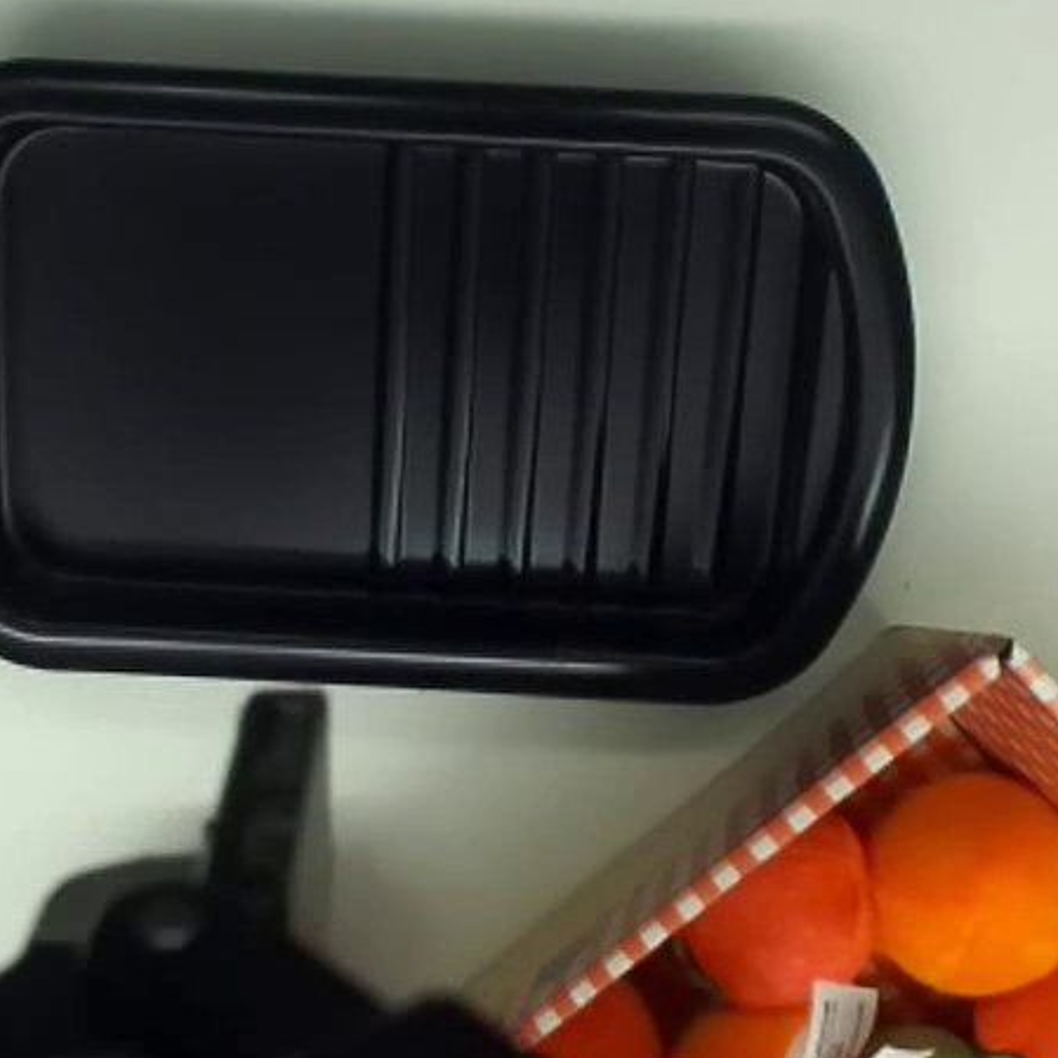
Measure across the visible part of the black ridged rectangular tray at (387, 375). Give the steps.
Actual span ≈ 15.0 cm
Opposite edges: (372, 679), (403, 83)
Apparent span = √((403 - 372)² + (679 - 83)²) = 597 px
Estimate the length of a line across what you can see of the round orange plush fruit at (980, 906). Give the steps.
Actual span ≈ 5.5 cm
Opposite edges: (970, 775), (988, 995)
Apparent span = √((988 - 970)² + (995 - 775)²) = 221 px
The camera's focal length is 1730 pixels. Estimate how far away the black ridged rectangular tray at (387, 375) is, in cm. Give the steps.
Depth = focal length · actual span / apparent span = 1730 · 15.0 / 597 = 43.5 cm
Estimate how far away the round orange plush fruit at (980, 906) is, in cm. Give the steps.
Depth = focal length · actual span / apparent span = 1730 · 5.5 / 221 = 43.1 cm
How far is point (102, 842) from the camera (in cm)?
49.0
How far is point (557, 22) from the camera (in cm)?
42.7
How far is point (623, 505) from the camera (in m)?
0.454
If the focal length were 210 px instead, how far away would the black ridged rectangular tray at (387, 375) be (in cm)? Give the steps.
Depth = focal length · actual span / apparent span = 210 · 15.0 / 597 = 5.3 cm
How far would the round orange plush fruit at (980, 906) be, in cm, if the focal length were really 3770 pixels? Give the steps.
Depth = focal length · actual span / apparent span = 3770 · 5.5 / 221 = 93.8 cm
